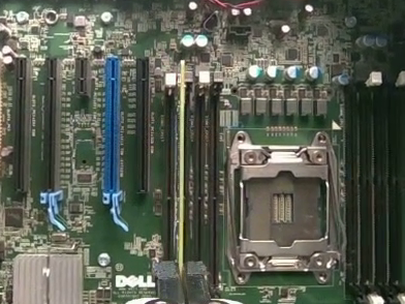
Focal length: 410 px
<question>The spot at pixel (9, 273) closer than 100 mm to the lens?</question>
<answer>No.</answer>
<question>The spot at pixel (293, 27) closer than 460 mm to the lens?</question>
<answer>Yes.</answer>
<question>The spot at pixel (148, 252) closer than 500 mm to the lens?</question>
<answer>Yes.</answer>
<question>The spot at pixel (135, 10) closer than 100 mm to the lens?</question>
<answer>No.</answer>
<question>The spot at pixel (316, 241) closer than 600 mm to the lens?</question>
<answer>Yes.</answer>
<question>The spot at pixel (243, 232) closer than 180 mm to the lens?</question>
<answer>No.</answer>
